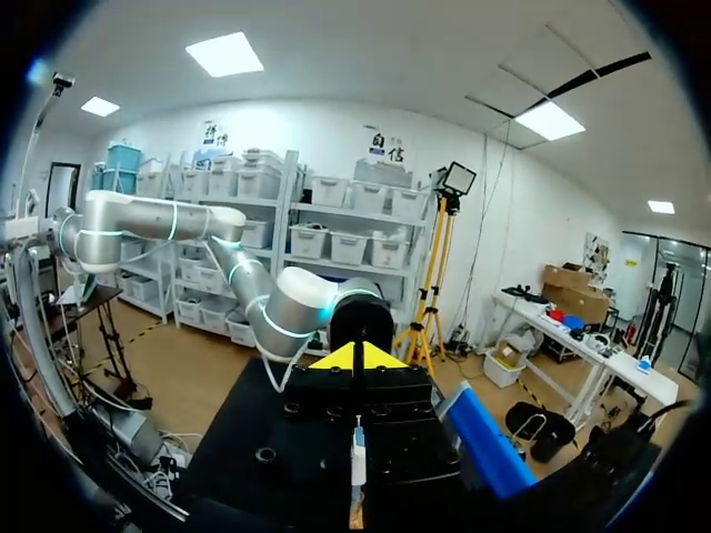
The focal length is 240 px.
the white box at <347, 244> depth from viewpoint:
1.8 meters
